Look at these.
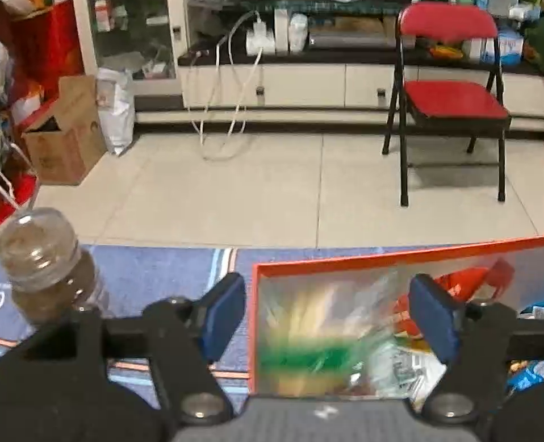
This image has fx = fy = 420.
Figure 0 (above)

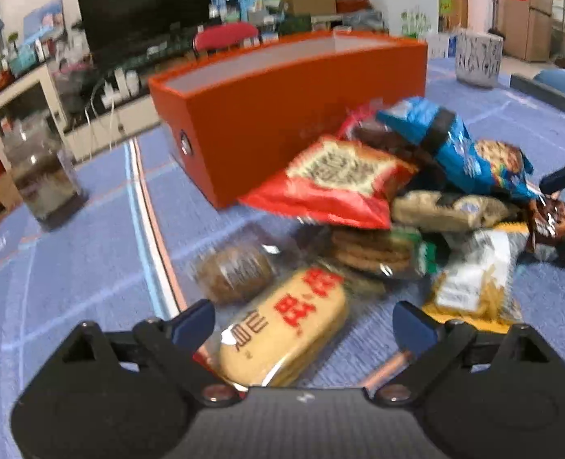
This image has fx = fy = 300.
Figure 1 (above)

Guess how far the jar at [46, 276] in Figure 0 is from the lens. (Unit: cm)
27.9

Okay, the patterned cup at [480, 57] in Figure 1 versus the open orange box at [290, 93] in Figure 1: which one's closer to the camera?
open orange box

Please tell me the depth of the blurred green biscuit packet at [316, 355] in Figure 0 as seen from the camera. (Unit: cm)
26.8

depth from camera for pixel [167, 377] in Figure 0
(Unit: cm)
7.5

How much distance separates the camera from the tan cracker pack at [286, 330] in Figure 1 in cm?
14.0

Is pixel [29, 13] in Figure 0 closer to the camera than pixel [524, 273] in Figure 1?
No.

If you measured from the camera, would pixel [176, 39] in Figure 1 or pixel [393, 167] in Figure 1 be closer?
pixel [393, 167] in Figure 1

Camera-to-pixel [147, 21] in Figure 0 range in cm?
143.4

